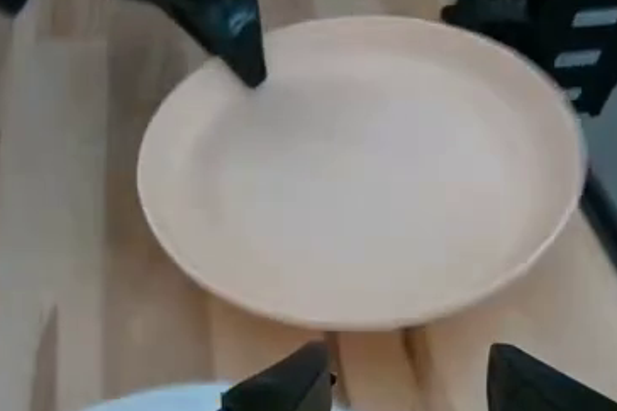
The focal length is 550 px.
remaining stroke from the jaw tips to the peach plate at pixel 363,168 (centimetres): 19
